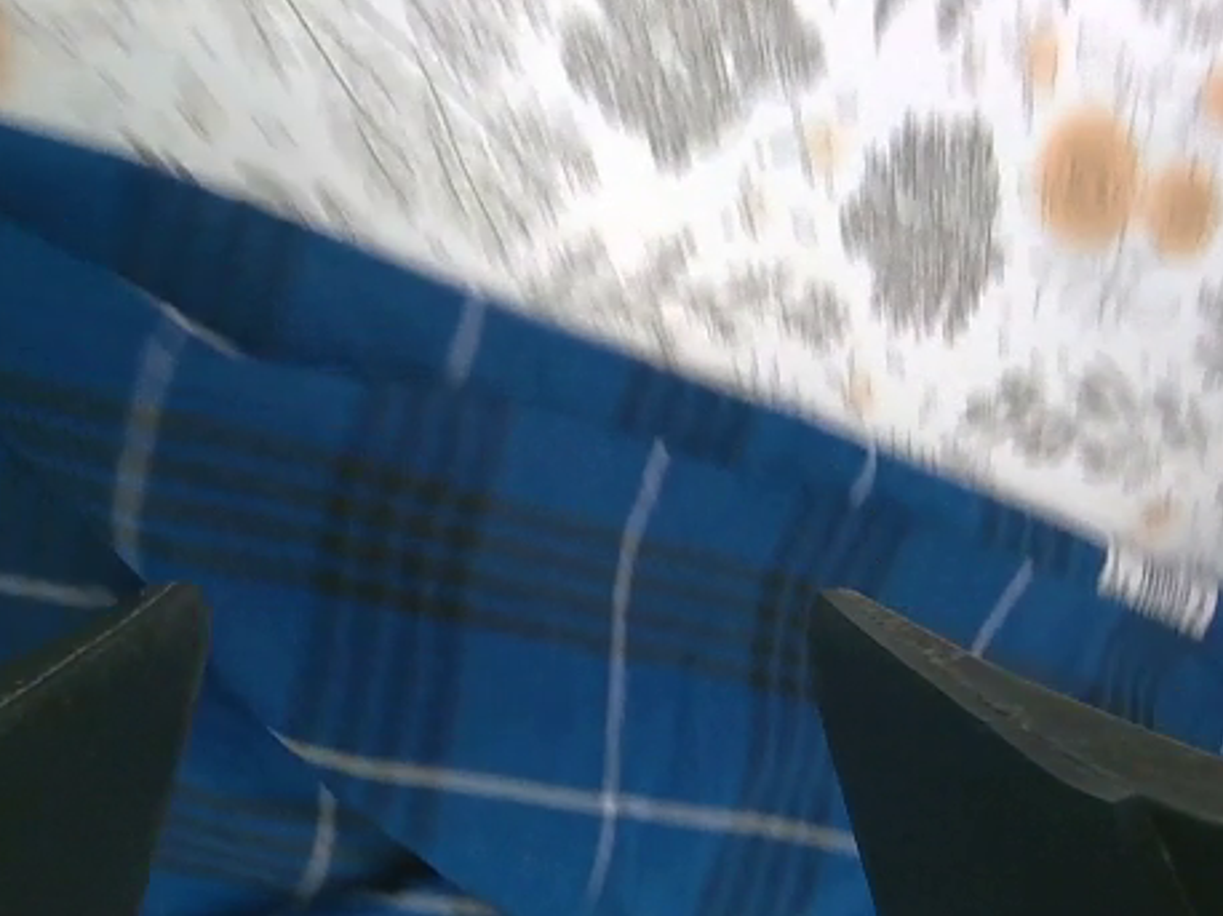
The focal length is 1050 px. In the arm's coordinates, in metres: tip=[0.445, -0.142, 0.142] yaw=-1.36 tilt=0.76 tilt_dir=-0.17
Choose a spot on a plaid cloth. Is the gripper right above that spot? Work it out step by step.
Plaid cloth: at (508, 850)
Spot straight below the gripper: (356, 486)
Error right in the image ≈ 0.033 m
Error up in the image ≈ -0.092 m
Image right, in the arm's axes = (cos(yaw), sin(yaw)) = (cos(-1.36), sin(-1.36)) = (0.209, -0.978)
Image up, in the arm's axes = (-sin(yaw), cos(yaw)) = (0.978, 0.209)
Move = error right * image right + error up * image up = 0.033 * (0.209, -0.978) + (-0.092) * (0.978, 0.209) = (-0.083, -0.052) m
New position = tip + move = (0.445, -0.142) + (-0.083, -0.052) = (0.362, -0.194) m
Length of the move = sqrt((-0.083)^2 + (-0.052)^2) = 0.098 m
Lined up (within 0.02 m)? 0.098 >= 0.02, so no
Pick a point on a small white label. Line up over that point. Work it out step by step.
Small white label: at (1165, 591)
Spot straight below the gripper: (356, 486)
Error right in the image ≈ 0.264 m
Error up in the image ≈ -0.048 m
Image right, in the arm's axes = (cos(yaw), sin(yaw)) = (cos(-1.36), sin(-1.36)) = (0.209, -0.978)
Image up, in the arm's axes = (-sin(yaw), cos(yaw)) = (0.978, 0.209)
Move = error right * image right + error up * image up = 0.264 * (0.209, -0.978) + (-0.048) * (0.978, 0.209) = (0.008, -0.268) m
New position = tip + move = (0.445, -0.142) + (0.008, -0.268) = (0.453, -0.410) m
Length of the move = sqrt(0.008^2 + (-0.268)^2) = 0.268 m
Lined up before the move (within 0.02 m)? 0.268 >= 0.02, so no
